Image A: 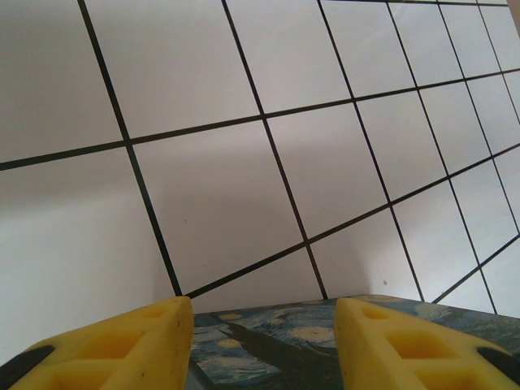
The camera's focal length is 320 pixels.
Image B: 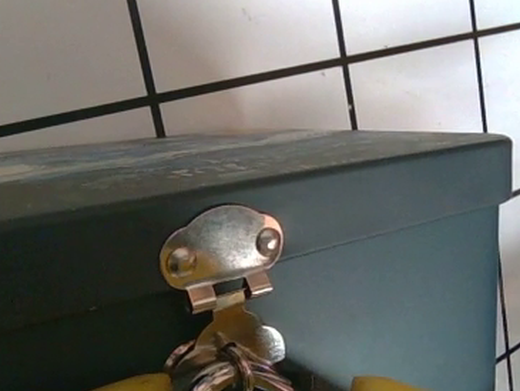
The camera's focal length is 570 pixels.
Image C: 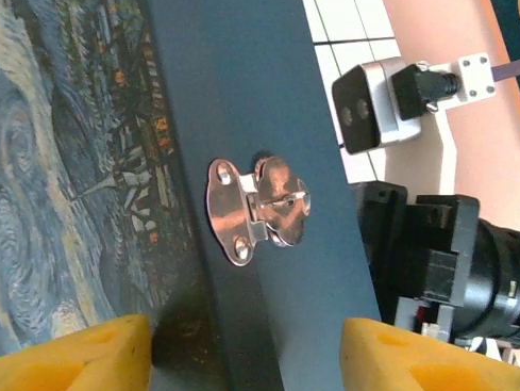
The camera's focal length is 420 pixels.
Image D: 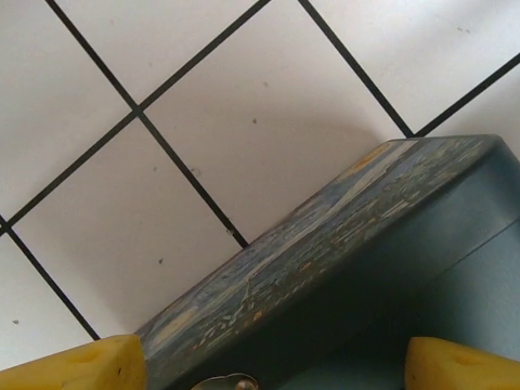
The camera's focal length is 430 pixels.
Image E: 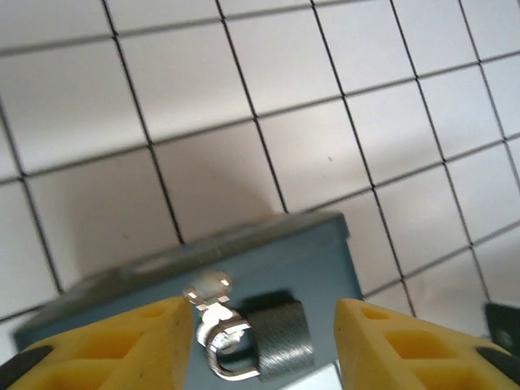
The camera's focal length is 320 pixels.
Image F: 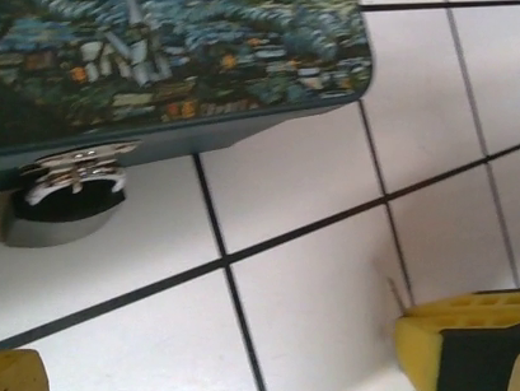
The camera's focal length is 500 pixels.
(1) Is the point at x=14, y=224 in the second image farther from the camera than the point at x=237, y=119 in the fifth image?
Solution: no
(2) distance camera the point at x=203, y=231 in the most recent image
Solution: approximately 19.9 cm
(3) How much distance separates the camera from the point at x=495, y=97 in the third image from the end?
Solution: approximately 20.5 cm
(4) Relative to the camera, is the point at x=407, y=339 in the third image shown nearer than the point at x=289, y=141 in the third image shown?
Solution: yes
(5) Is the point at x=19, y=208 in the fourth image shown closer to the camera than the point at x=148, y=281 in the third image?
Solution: no
